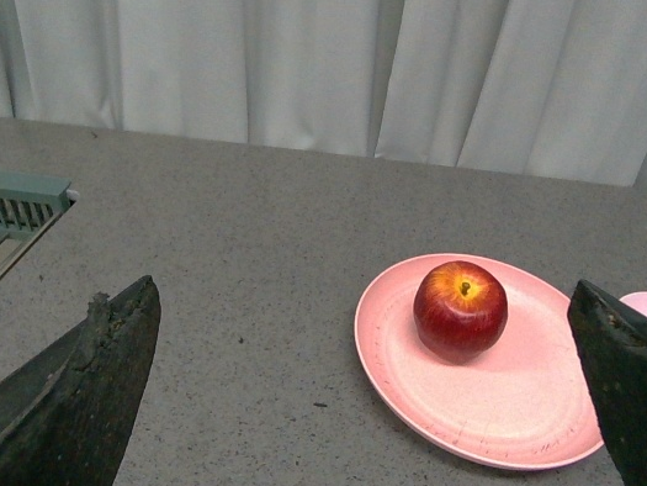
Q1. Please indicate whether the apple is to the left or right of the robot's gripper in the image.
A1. right

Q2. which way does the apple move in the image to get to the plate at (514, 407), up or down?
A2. down

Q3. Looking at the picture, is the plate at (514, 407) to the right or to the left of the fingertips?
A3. right

